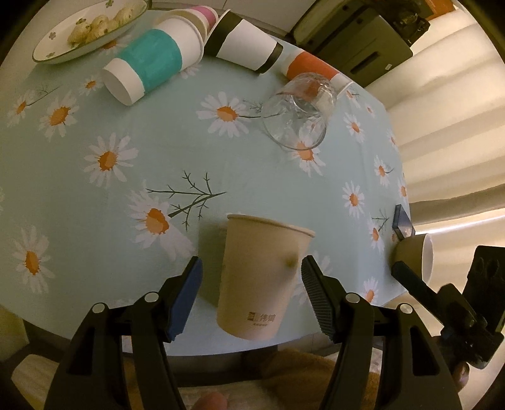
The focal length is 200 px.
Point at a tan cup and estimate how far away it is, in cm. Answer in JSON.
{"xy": [264, 251], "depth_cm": 12.0}
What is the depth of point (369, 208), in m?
0.274
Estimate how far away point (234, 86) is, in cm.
20.7
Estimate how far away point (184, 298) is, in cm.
8.9
